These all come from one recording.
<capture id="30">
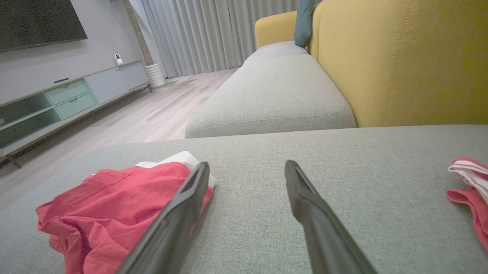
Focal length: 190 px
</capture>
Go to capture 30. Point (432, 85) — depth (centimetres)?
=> I'd estimate 38 centimeters.
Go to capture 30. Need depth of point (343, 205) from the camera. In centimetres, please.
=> 21 centimeters.
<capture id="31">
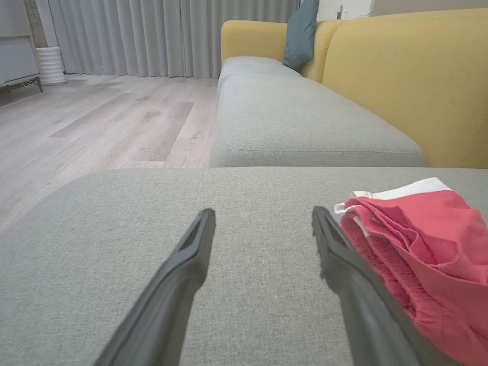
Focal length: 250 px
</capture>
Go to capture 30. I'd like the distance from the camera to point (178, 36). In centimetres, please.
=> It's 349 centimeters away.
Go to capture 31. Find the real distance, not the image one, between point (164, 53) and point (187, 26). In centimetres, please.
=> About 45 centimeters apart.
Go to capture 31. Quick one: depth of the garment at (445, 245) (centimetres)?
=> It's about 13 centimeters away.
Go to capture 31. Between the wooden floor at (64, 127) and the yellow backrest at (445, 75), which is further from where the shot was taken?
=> My answer is the wooden floor.
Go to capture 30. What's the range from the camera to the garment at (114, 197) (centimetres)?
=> Roughly 21 centimeters.
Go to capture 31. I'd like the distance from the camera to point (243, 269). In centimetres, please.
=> About 22 centimeters from the camera.
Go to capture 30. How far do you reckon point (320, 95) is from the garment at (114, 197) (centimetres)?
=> Straight line: 61 centimeters.
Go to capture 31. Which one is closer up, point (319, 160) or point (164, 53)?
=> Point (319, 160), it seems.
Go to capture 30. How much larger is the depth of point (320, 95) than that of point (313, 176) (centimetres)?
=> Around 35 centimeters, I think.
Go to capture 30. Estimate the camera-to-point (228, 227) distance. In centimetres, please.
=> Estimated at 22 centimeters.
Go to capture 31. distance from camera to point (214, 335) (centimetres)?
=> Estimated at 17 centimeters.
